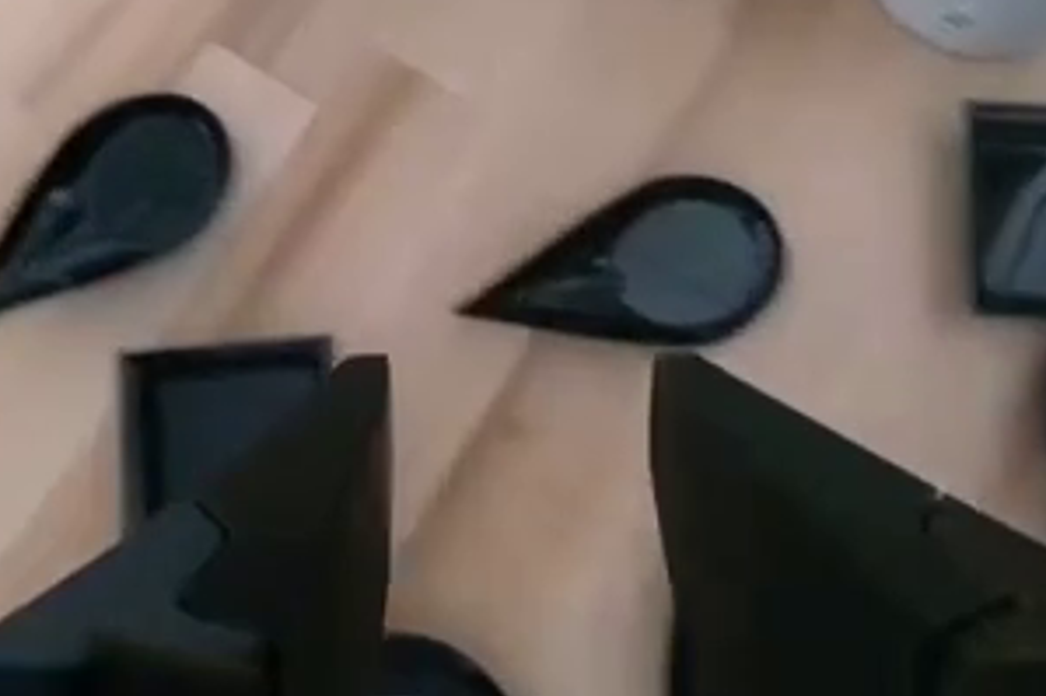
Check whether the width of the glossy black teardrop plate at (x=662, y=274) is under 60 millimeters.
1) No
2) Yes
2
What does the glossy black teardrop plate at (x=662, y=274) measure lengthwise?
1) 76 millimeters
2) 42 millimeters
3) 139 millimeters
1
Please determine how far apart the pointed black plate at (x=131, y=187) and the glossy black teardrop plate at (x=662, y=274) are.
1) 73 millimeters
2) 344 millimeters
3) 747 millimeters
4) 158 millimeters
4
